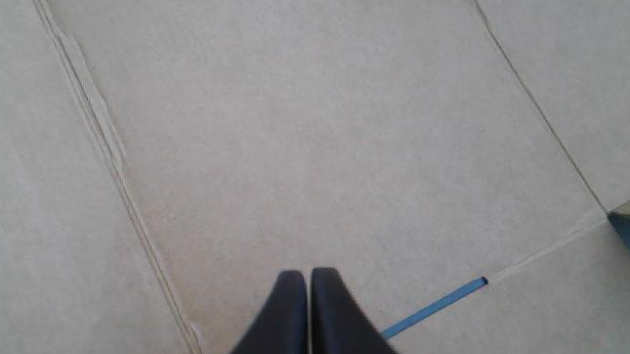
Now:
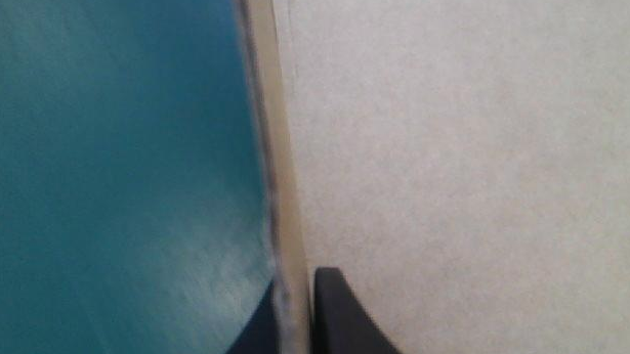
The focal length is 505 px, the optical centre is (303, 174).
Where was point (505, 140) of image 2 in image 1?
[201, 17]
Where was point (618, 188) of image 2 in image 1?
[284, 65]
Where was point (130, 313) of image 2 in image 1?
out of view
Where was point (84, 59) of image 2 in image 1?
out of view
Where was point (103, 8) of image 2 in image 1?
out of view
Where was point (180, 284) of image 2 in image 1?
out of view
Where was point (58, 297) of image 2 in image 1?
out of view
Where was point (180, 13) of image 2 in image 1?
out of view
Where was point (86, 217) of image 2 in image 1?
out of view
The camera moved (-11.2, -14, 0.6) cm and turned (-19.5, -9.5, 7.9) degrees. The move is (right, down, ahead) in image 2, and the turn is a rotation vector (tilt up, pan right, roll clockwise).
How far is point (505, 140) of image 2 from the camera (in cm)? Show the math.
Same point in image 1: (201, 17)
Lens distortion: small
With the camera's turn undone = (201, 17) rotated by (19.5, 9.5, -7.9) degrees = (239, -182)
Shift in y = -182 − 140 = -322 px
Pixels from centre = -182 − 174 = -356 px
Depth = (focal length × move down − pixels from centre × move ahead) / shift = (505 × (-14) − (-356) × 0.6) / (-322) = (-7070 − (-213.6)) / (-322) = -6856.4 / (-322) = 21.3 cm
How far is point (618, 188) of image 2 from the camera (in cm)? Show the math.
Same point in image 1: (284, 65)
Lens distortion: small
With the camera's turn undone = (284, 65) rotated by (19.5, 9.5, -7.9) degrees = (342, -140)
Shift in y = -140 − 188 = -328 px
Pixels from centre = -140 − 174 = -314 px
Depth = (focal length × move down − pixels from centre × move ahead) / shift = (505 × (-14) − (-314) × 0.6) / (-328) = (-7070 − (-188.4)) / (-328) = -6881.6 / (-328) = 21.0 cm
